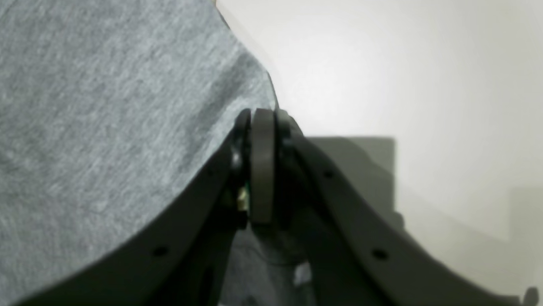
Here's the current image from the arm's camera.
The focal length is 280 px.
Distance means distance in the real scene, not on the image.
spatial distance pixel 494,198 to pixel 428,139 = 31 millimeters
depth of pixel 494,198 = 98 millimeters
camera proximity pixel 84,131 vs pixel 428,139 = pixel 428,139
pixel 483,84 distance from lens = 95 millimeters
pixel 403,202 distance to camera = 104 millimeters
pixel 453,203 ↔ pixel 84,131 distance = 159 millimeters
